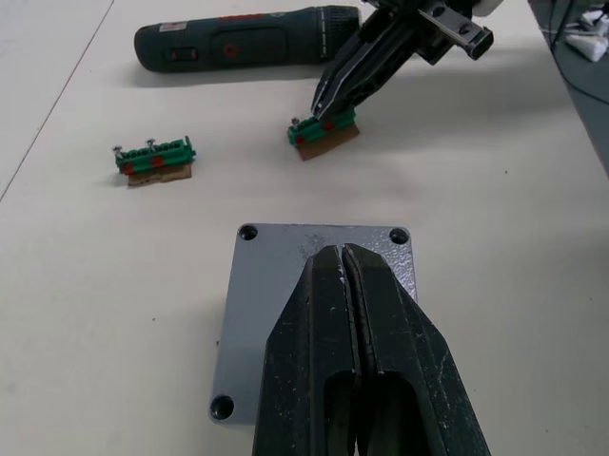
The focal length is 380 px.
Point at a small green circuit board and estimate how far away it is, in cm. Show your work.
Location: (176, 152)
Edges: (115, 163), (192, 147)
Size in the image = sqrt((192 - 115)**2 + (163 - 147)**2) = 79 px
True size ~ 4.8 cm
Distance = focal length * true size / size in the image = 380 * 4.8 / 79 = 23.1 cm
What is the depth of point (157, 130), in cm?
27.0
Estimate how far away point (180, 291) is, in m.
0.200
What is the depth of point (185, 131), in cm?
26.8
